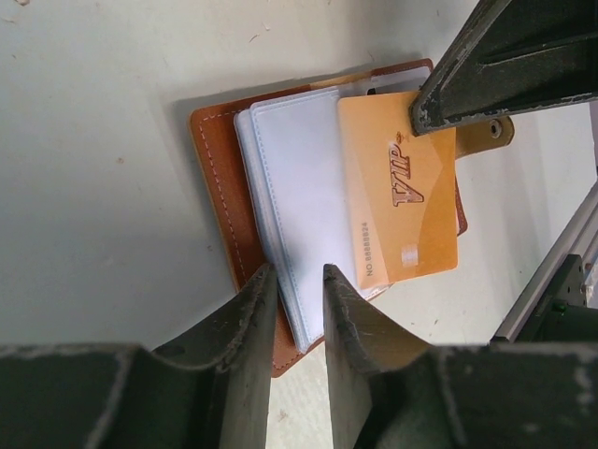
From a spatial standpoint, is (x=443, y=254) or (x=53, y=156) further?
(x=443, y=254)

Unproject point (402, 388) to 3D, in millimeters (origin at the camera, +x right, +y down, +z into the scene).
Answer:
(11, 18, 43)

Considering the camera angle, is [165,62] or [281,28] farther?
[281,28]

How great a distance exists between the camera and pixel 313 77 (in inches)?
6.76

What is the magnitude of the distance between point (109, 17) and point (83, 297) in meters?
0.08

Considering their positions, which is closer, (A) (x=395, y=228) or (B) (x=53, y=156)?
(B) (x=53, y=156)

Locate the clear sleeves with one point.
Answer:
(297, 187)

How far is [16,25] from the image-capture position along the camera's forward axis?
104mm

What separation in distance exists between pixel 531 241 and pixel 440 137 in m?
0.21

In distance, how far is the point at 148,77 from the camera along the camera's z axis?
0.13 m

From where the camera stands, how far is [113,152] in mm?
119

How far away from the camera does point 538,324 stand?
326mm

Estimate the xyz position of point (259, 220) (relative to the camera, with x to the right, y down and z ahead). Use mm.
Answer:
(-14, -1, 144)

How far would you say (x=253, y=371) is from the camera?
8.1cm

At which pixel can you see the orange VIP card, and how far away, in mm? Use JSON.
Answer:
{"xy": [400, 206], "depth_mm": 183}

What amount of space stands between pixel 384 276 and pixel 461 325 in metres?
0.11

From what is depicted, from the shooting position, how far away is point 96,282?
11.6cm

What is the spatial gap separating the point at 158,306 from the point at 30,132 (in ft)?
0.20

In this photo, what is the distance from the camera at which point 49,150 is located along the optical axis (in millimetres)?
108

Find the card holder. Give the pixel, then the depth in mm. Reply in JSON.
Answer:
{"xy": [218, 196], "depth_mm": 136}
